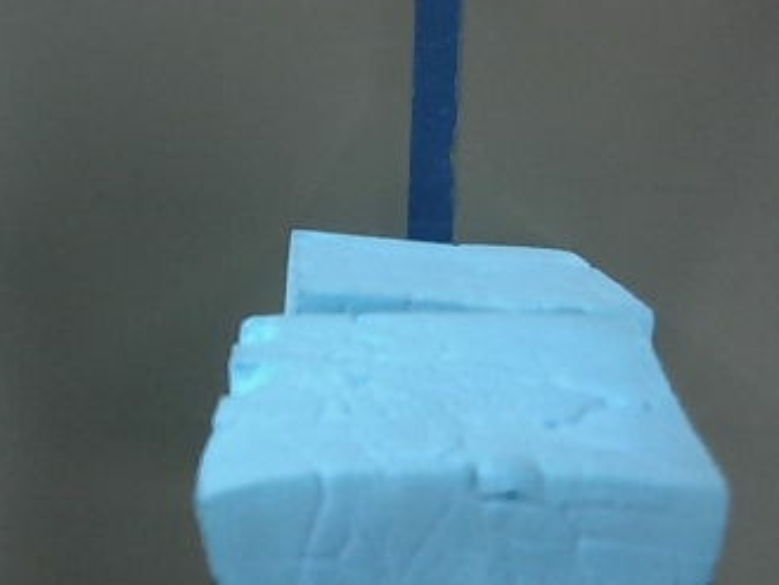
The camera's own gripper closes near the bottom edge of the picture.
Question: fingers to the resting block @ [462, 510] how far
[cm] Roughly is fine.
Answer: It's 4 centimeters.

